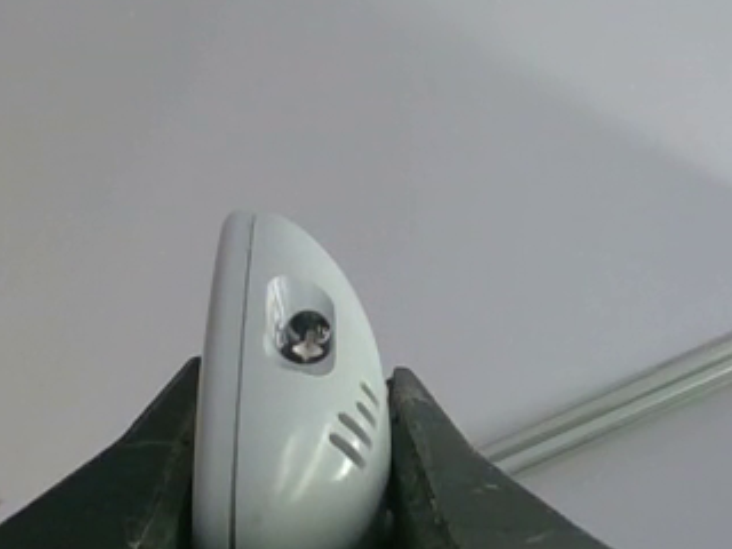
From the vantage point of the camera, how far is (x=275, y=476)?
93mm

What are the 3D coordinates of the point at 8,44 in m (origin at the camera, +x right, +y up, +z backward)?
(-0.184, 0.118, -0.492)

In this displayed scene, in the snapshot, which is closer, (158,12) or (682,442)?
(158,12)

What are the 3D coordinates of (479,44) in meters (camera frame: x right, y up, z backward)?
(0.069, 0.144, -0.623)

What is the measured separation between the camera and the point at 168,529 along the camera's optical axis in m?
0.086

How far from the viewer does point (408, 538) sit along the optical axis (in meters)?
0.093

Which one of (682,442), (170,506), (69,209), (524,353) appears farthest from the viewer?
(682,442)

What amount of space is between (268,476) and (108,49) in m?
0.463

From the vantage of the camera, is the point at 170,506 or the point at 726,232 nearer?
the point at 170,506

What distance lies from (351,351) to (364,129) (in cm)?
53.3

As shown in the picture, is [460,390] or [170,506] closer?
[170,506]

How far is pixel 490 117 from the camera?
66.4 centimetres

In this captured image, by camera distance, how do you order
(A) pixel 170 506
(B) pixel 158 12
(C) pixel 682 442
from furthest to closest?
(C) pixel 682 442 → (B) pixel 158 12 → (A) pixel 170 506

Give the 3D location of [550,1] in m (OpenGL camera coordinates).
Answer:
(0.113, 0.170, -0.623)

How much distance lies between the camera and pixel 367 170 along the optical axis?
64.9cm

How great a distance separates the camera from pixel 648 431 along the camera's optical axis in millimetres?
937

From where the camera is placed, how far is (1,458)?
685 millimetres

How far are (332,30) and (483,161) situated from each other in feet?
0.548

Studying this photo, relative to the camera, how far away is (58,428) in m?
0.688

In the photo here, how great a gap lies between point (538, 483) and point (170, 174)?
0.491 m

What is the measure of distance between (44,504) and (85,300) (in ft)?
1.816

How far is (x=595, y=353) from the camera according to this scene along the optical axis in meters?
0.892

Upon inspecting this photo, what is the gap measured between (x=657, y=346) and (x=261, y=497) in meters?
0.882
